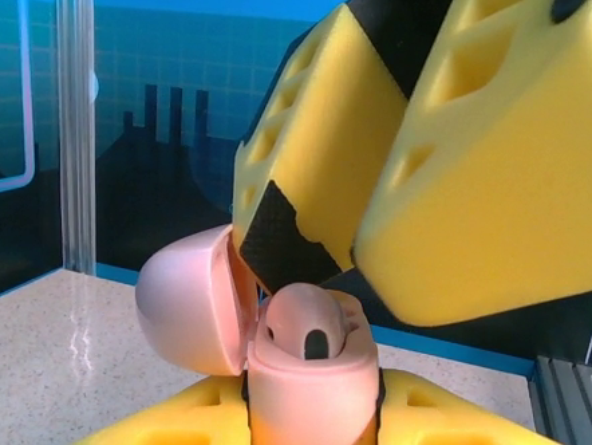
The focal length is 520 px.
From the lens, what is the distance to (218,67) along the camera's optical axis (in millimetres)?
746

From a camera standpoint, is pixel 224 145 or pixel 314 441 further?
pixel 224 145

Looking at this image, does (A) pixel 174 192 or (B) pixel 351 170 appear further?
(A) pixel 174 192

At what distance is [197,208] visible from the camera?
815 millimetres

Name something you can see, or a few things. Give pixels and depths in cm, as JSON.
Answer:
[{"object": "lid", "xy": [190, 315], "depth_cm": 7.5}, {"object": "pink charging case", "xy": [306, 416], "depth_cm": 7.1}, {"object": "pale pink earbud", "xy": [311, 325], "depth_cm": 7.7}]

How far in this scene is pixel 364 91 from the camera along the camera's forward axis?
11.2 cm

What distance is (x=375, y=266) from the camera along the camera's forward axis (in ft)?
0.208

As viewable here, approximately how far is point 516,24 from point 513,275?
0.097 feet

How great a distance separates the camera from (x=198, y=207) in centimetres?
81.4

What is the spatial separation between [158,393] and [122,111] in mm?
455

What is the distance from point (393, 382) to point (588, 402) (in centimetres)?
63.7

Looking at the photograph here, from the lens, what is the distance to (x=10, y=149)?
739 millimetres

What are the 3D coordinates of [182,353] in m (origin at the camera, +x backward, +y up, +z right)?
(-0.079, -0.020, -0.017)

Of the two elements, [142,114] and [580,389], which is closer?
[580,389]

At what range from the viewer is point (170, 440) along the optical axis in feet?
0.224

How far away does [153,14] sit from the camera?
0.757 metres

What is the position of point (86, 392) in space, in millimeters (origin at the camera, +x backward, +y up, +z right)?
(-546, -176, -217)

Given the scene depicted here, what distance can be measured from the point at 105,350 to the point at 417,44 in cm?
59.8
